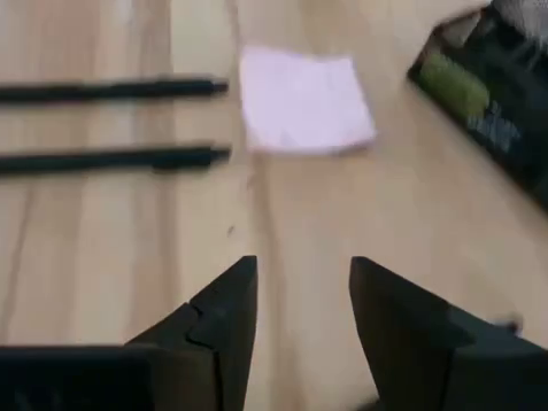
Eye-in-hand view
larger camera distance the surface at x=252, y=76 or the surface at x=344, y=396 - The surface at x=252, y=76
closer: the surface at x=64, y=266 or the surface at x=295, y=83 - The surface at x=64, y=266
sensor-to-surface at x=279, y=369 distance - 6.2in
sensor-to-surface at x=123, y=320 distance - 6.2in
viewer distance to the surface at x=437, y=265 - 7.5in
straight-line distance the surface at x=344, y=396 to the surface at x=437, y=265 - 3.2in
